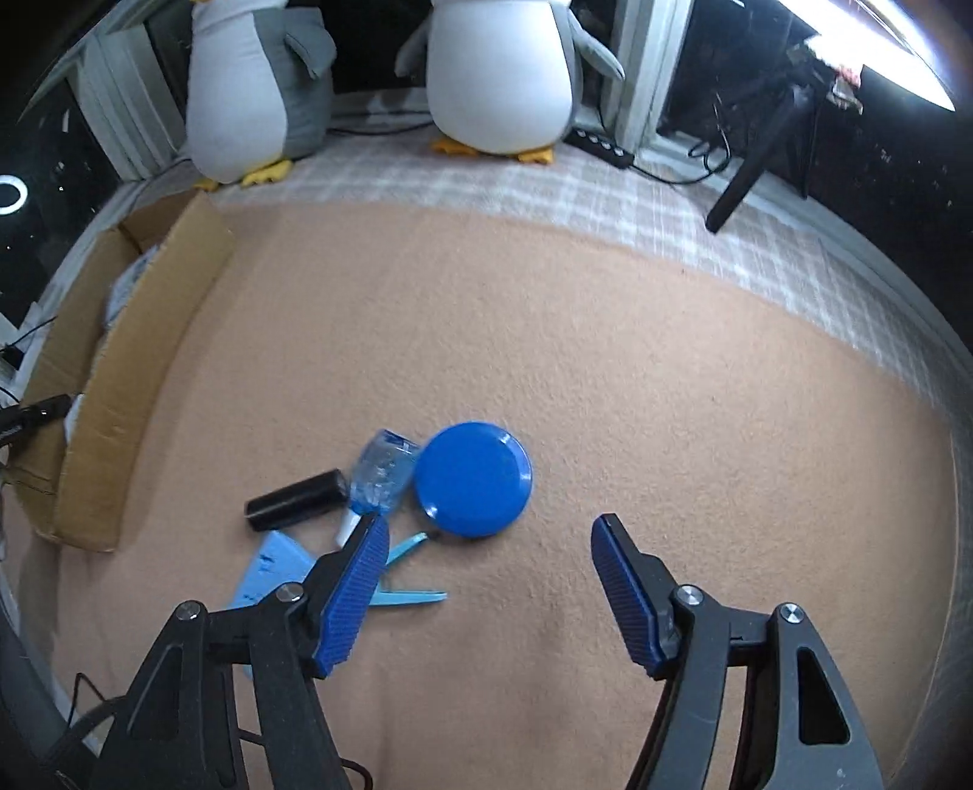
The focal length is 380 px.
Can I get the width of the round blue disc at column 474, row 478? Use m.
About 0.050 meters across.
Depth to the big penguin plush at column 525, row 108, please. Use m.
Roughly 0.207 meters.
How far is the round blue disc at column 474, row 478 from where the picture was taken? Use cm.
I'd estimate 15.7 centimeters.
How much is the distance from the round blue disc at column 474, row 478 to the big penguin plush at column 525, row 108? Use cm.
roughly 26.6 centimeters
